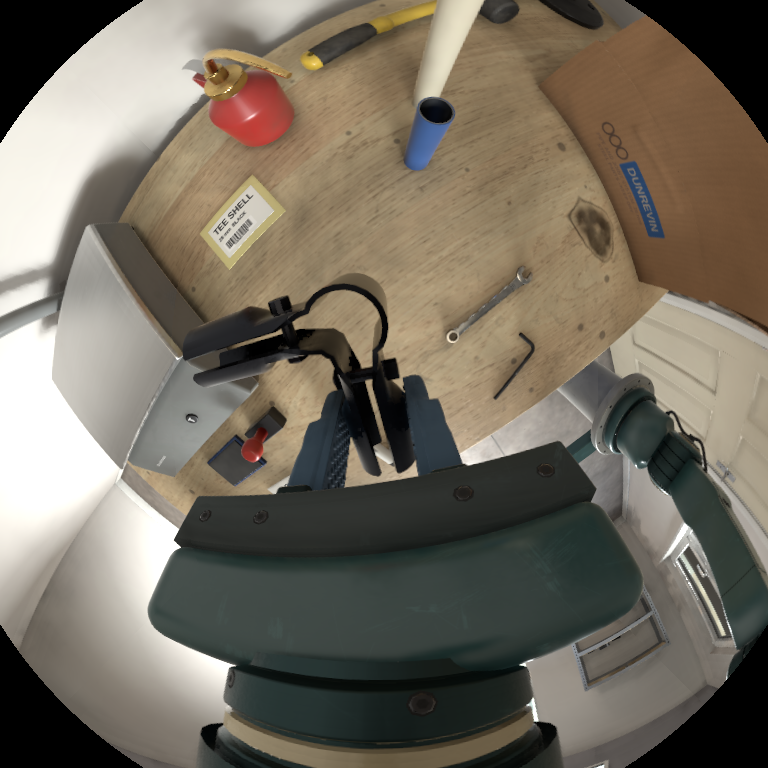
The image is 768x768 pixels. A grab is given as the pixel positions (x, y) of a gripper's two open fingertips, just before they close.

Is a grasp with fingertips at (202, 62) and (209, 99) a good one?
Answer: No

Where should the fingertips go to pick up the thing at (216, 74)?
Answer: [[200, 91], [233, 44]]

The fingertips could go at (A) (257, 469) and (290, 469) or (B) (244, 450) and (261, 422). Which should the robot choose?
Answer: B

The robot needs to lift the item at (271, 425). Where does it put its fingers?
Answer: [[244, 429], [269, 452]]

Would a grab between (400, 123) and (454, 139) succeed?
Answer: Yes

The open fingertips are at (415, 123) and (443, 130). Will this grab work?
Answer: No

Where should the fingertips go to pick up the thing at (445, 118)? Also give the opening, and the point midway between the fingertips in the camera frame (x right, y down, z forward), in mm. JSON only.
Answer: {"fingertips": [[400, 117], [457, 138]], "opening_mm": 50, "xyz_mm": [37, -208, 149]}

